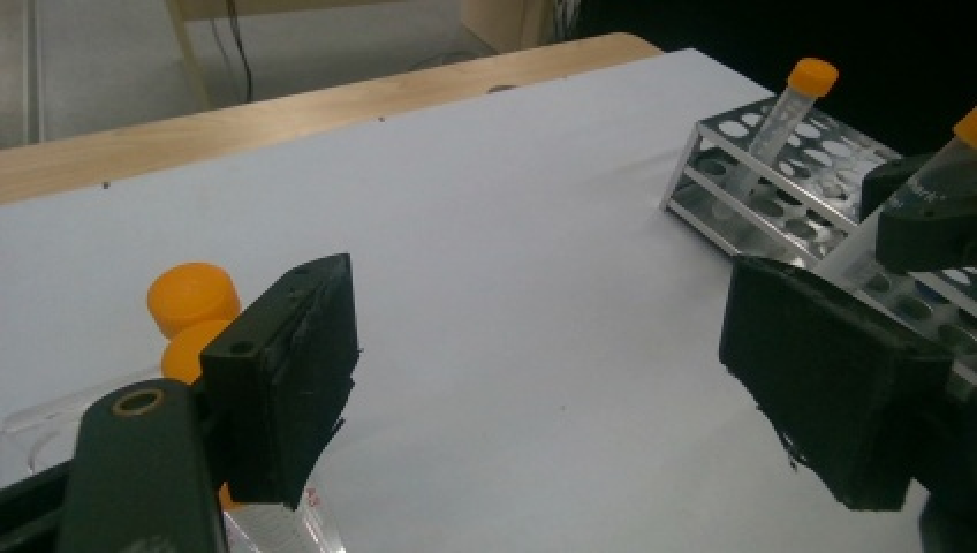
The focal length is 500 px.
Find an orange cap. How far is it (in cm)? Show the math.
Position in the image: (812, 77)
Edges: (796, 68), (831, 86)
Size in pixels = √((831 − 796)² + (86 − 68)²) = 39 px
Actual size ≈ 1.9 cm
Depth = focal length × actual size ÷ size in pixels = 500 × 1.9 ÷ 39 = 24.4 cm
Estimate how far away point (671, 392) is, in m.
0.265
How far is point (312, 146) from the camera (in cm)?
37.7
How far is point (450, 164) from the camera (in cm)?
37.9
